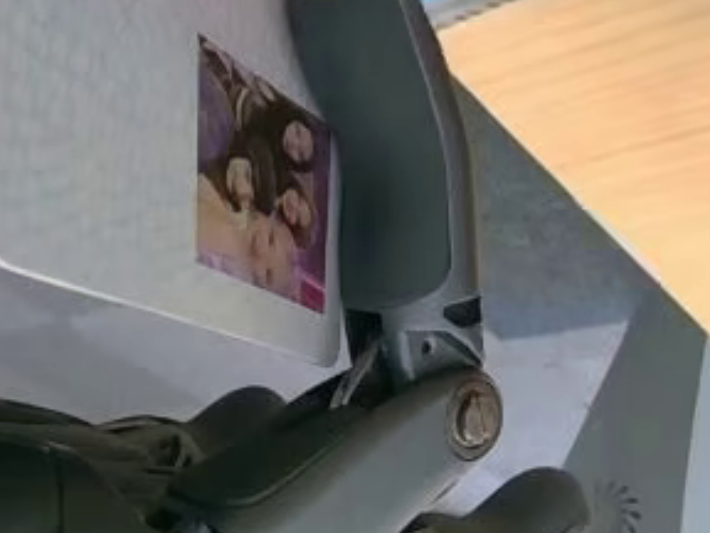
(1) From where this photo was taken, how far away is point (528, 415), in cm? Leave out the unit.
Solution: 259.0
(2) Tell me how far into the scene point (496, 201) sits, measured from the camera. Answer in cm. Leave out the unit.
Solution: 174.8
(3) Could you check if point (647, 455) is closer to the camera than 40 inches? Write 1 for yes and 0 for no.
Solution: 0
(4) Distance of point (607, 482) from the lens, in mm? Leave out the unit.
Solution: 1326
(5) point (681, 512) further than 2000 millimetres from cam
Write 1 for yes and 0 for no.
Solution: 0
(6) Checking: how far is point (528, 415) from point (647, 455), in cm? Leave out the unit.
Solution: 129.5
